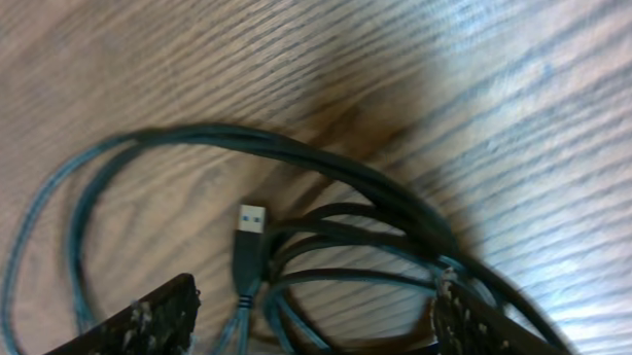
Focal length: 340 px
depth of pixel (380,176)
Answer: 14.0 cm
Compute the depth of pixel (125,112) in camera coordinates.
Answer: 16.3 cm
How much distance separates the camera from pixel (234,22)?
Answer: 13.7 cm
